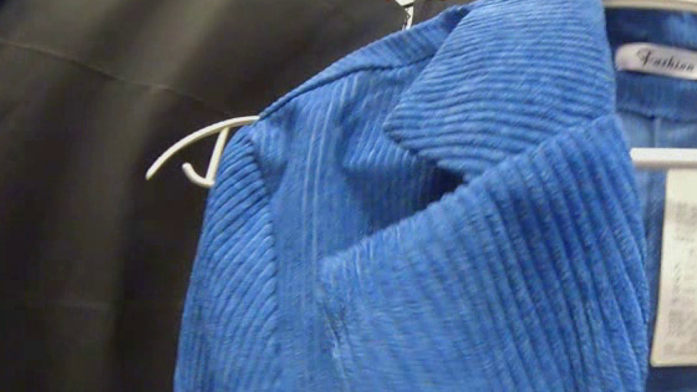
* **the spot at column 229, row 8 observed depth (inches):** 29.3
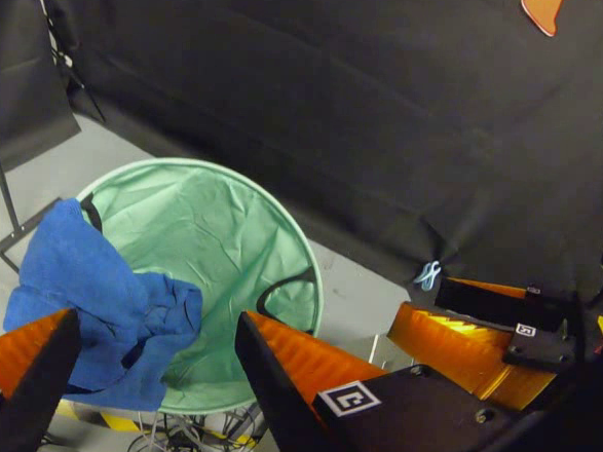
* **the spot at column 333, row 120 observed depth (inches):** 31.3
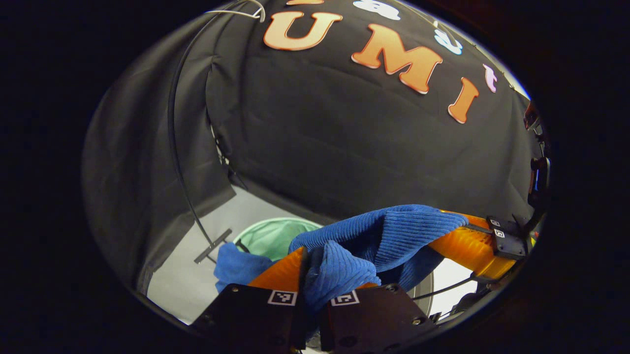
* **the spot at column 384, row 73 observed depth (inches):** 17.3
